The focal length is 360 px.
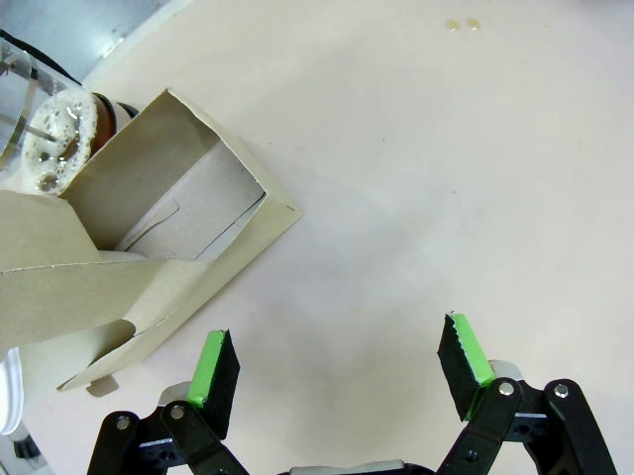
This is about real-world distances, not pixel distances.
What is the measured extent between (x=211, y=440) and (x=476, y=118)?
0.827ft

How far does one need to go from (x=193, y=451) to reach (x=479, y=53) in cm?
30.0

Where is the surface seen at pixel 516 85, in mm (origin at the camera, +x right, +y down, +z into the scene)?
(154, -121, 229)

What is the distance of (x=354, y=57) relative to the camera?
247 millimetres

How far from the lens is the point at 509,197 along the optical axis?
0.23m

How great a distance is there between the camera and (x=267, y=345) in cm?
24.2

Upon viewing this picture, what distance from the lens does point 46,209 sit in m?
0.14

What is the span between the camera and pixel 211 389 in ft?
0.33

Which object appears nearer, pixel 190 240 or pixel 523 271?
pixel 523 271

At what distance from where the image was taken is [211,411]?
0.317 feet

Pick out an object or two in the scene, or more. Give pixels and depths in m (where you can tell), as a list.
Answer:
- carrier [149, 246]: 0.260 m
- foamy brown drink [101, 111]: 0.190 m
- clear glass jar [50, 129]

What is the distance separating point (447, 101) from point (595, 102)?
0.459ft

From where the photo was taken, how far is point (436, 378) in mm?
224

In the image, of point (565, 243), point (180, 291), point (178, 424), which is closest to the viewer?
point (178, 424)

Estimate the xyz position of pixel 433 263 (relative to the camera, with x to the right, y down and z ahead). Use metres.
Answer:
(0.077, 0.014, 0.230)

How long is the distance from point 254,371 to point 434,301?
0.13 metres

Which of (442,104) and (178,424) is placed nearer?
(178,424)

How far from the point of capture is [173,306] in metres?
0.19
